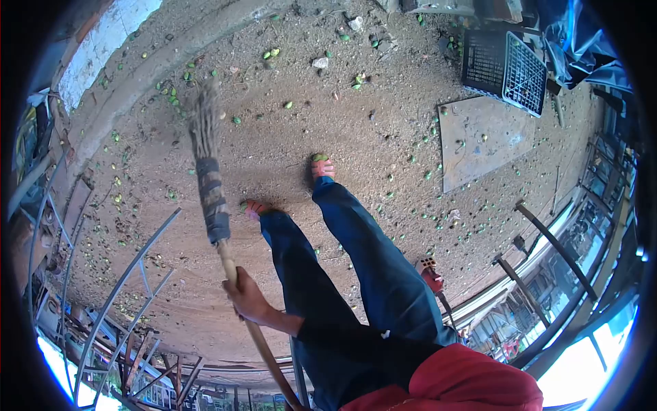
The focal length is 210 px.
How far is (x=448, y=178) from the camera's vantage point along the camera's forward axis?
1.067 metres

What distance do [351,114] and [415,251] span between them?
1.055 meters

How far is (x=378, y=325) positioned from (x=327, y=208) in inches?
17.76

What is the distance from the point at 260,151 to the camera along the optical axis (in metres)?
0.824

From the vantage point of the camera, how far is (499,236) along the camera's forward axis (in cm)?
165.8

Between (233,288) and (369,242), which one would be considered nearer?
(233,288)

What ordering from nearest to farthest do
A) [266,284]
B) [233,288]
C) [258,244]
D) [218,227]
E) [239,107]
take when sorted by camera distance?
1. [233,288]
2. [218,227]
3. [239,107]
4. [258,244]
5. [266,284]

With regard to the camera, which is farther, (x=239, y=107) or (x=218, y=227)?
(x=239, y=107)

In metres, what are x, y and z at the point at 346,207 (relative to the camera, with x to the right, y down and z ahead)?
(0.051, 0.002, 0.681)

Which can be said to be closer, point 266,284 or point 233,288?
point 233,288

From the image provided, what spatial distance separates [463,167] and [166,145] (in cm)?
154.1

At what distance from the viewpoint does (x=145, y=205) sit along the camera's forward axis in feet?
2.628

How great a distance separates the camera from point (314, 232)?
1.125 m

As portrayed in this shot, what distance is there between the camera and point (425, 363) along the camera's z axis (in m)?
0.205

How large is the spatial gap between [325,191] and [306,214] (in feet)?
0.802

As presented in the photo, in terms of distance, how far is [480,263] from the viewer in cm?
187.4

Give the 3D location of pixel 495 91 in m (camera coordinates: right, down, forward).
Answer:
(0.706, -0.495, 0.589)

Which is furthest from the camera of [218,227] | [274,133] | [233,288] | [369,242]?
[274,133]

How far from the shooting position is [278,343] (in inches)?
79.34

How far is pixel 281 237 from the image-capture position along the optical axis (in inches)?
32.38

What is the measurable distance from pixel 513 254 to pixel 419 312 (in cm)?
313.1

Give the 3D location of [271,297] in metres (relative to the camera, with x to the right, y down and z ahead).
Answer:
(-0.447, 0.679, 1.427)

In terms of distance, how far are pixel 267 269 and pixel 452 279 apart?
6.026 ft
